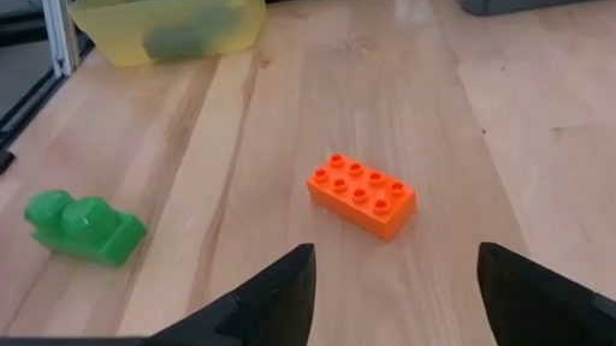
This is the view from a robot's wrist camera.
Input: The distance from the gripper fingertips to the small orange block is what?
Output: My estimate: 11.8 centimeters.
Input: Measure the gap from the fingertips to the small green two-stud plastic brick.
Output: The gap is 20.7 centimeters.
